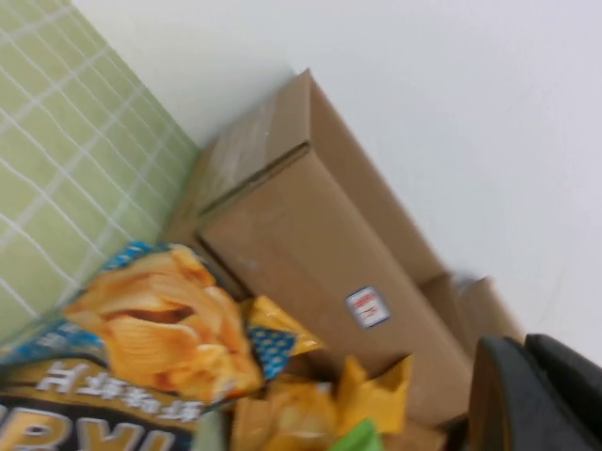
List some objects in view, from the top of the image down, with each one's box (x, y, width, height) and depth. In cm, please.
- cardboard box: [170, 72, 301, 353]; 41.5 cm
- chip bag: [0, 241, 263, 210]; 30.7 cm
- yellow snack package: [64, 244, 198, 161]; 32.2 cm
- yellow snack package: [248, 296, 76, 60]; 42.1 cm
- yellow snack package: [336, 356, 77, 81]; 46.1 cm
- chip bag: [230, 375, 106, 76]; 44.7 cm
- yellow snack package: [265, 380, 72, 71]; 44.5 cm

